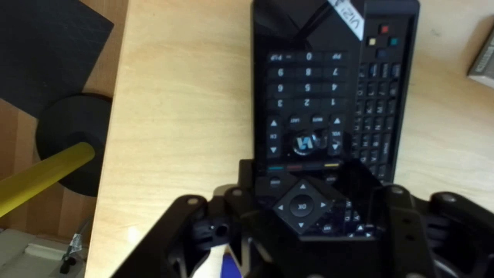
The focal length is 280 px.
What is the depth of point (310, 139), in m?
0.152
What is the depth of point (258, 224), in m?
0.094
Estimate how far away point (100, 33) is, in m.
0.861
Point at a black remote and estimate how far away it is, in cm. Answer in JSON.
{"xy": [332, 55], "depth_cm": 14.2}
